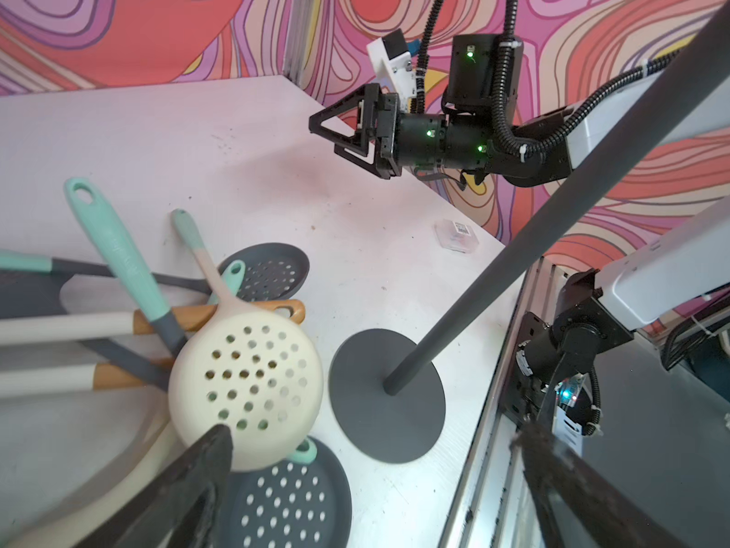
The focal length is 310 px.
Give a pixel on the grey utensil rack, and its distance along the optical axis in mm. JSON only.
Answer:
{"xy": [505, 265], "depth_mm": 191}

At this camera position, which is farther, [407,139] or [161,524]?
[407,139]

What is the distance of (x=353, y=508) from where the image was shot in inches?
10.54

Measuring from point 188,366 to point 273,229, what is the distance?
0.26m

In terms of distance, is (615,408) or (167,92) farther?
(167,92)

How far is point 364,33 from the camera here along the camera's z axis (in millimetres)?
670

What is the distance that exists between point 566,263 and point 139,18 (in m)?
0.89

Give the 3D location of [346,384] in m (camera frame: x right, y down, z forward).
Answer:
(-0.020, 0.111, 0.332)

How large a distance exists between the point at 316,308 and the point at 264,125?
15.65 inches

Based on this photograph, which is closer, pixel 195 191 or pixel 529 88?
pixel 195 191

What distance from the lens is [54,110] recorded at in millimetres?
428

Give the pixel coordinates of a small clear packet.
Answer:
(456, 235)

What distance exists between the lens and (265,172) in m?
0.50

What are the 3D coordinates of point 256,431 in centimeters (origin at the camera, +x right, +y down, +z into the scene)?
(-6.7, 9.1, 19.3)

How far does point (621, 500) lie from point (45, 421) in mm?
343

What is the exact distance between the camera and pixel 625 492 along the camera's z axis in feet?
1.22

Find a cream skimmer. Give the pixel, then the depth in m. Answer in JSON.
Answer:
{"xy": [248, 374], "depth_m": 0.211}

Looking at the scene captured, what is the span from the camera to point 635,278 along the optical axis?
1.005 ft

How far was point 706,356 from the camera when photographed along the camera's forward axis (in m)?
0.56

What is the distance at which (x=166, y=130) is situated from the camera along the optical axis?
1.589 ft

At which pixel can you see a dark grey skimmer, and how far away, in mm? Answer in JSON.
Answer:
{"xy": [286, 503], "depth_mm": 254}
